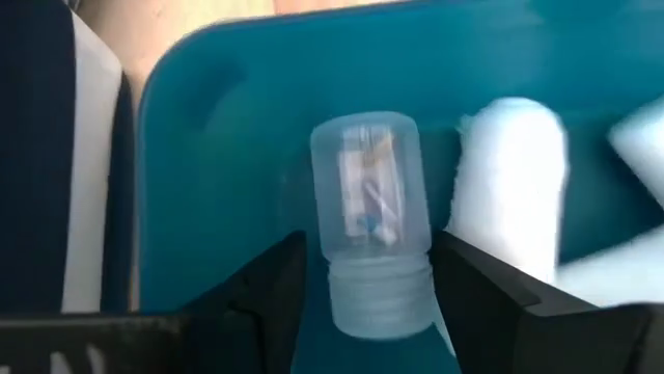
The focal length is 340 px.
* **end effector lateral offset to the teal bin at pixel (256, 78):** 31 mm to the left
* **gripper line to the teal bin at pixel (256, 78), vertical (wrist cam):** 53 mm up
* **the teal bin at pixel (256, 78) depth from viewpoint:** 89 mm
